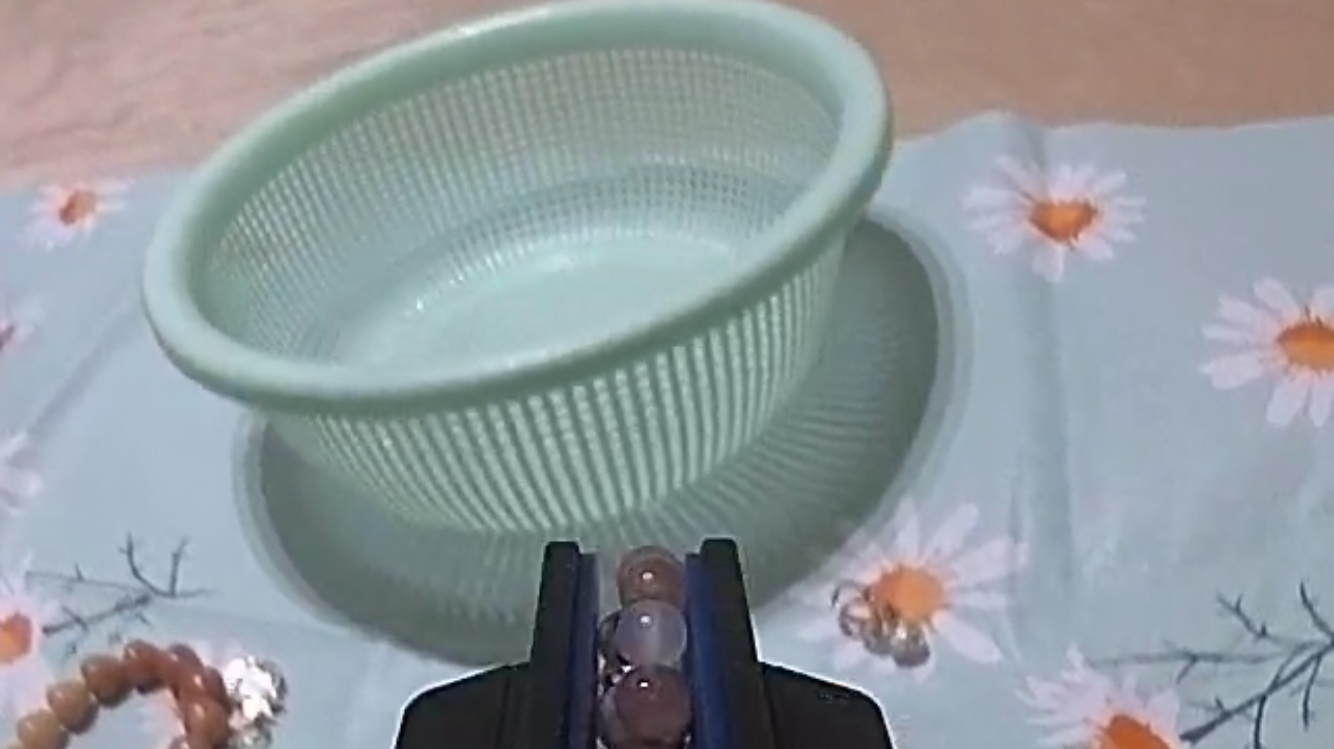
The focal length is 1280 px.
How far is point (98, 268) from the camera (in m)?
0.508
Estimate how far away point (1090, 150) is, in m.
0.411
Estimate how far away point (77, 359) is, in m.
0.449
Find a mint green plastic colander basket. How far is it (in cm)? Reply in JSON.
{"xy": [517, 266], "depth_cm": 44.1}
